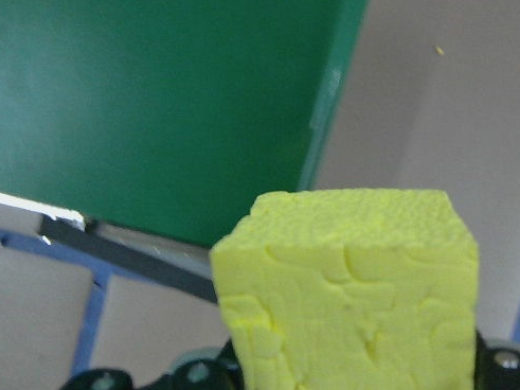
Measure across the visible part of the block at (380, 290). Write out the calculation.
Actual size ≈ 5.6 cm
Endpoints: (216, 290), (478, 290)
Size in the image = 478 − 216 = 262 px
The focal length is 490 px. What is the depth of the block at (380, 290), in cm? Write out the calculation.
Distance = focal length × actual size / size in the image = 490 × 5.6 / 262 = 10.5 cm
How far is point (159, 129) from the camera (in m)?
0.202
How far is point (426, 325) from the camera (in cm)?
10.6
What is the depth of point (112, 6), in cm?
19.7
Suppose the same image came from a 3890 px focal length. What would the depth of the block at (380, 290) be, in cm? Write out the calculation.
Distance = focal length × actual size / size in the image = 3890 × 5.6 / 262 = 83.1 cm
